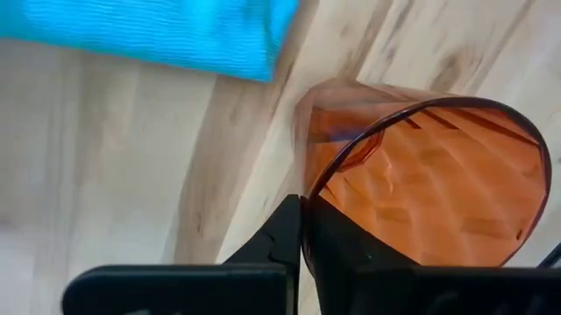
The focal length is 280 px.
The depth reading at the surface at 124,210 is 20.9 centimetres.
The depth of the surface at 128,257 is 22.9 centimetres.
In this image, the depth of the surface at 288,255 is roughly 6.2 centimetres.
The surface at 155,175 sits 20.1 centimetres from the camera.
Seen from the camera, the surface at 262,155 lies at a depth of 20.9 centimetres.
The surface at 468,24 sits 19.2 centimetres from the camera.
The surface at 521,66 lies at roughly 21.2 centimetres from the camera.
